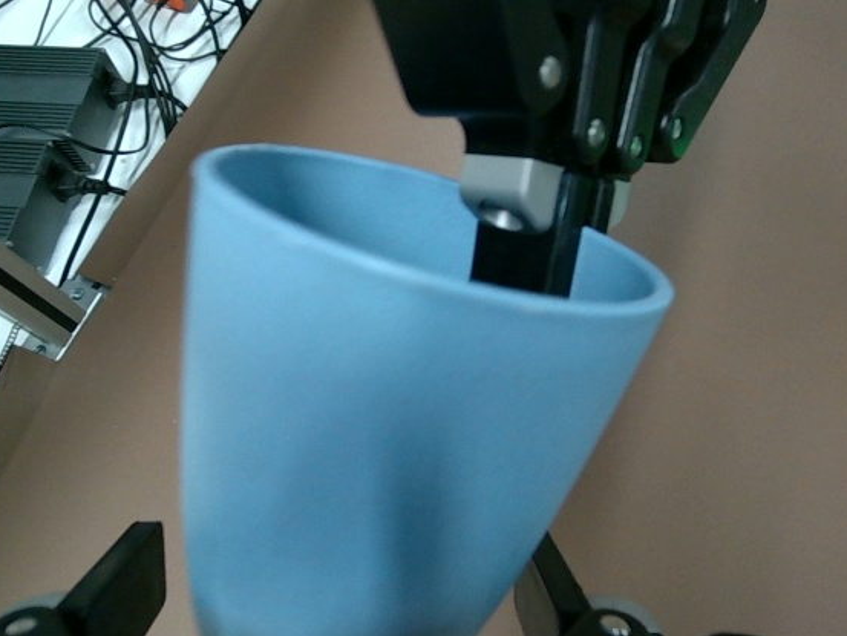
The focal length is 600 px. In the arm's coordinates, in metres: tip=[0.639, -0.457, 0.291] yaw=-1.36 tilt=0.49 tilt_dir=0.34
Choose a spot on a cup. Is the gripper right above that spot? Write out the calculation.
Cup: pixel (394, 417)
Going straight down, the gripper lands at: (342, 537)
Gap right in the image ≈ 0.019 m
Gap up in the image ≈ 0.016 m
Image right, in the arm's axes = (cos(yaw), sin(yaw)) = (cos(-1.36), sin(-1.36)) = (0.209, -0.978)
Image up, in the arm's axes = (-sin(yaw), cos(yaw)) = (0.978, 0.209)
Move = gap right × image right + gap up × image up = 0.019 × (0.209, -0.978) + 0.016 × (0.978, 0.209) = (0.020, -0.015) m
Target = tip + move = (0.639, -0.457) + (0.020, -0.015) = (0.659, -0.472) m
Distance to move = √(0.020² + (-0.015)²) = 0.025 m
Lined up (within 0.02 m)? 0.025 ≥ 0.02, so no
